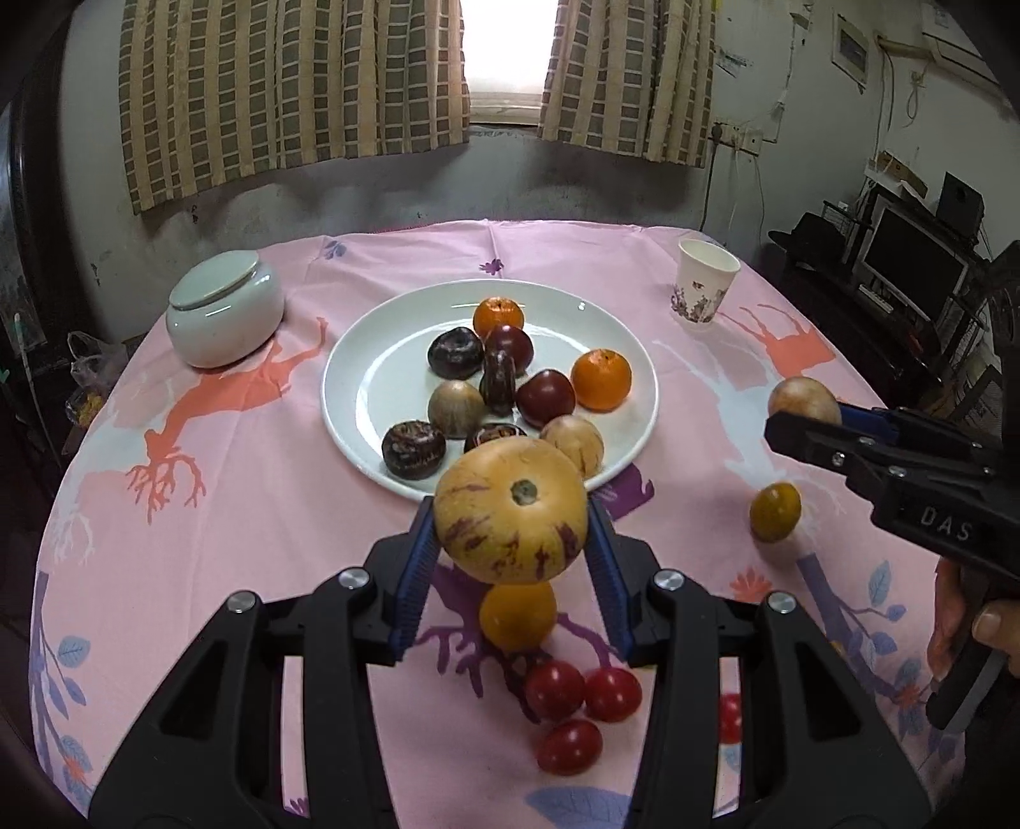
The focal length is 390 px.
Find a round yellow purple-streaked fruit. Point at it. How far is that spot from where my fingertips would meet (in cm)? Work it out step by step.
Where the fingertips would meet: pixel (509, 506), depth: about 13.1 cm
Round yellow purple-streaked fruit: pixel (511, 502), depth: about 10.1 cm
Forward = object depth - fingertip depth = 10.1 - 13.1 = -3.0 cm
Right of the fingertips: about 0.1 cm
Down from the fingertips: about -0.9 cm
Straight-line distance = sqrt(forward^2 + right^2 + down^2) = sqrt((-3.0)^2 + 0.1^2 + (-0.9)^2) = 3.1 cm
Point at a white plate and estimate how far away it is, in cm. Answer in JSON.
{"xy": [380, 381], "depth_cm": 30.3}
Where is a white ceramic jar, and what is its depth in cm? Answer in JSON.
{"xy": [224, 309], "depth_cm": 28.7}
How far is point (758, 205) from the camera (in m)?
1.016
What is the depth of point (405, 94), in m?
0.616
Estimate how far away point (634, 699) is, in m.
0.142
